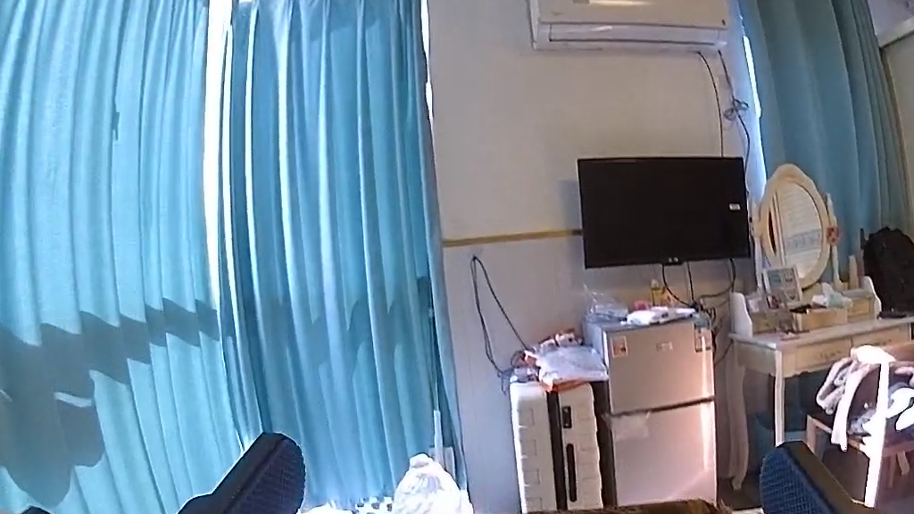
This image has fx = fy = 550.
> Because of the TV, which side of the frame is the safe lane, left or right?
Left
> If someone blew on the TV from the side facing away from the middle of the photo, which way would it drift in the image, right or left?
Left
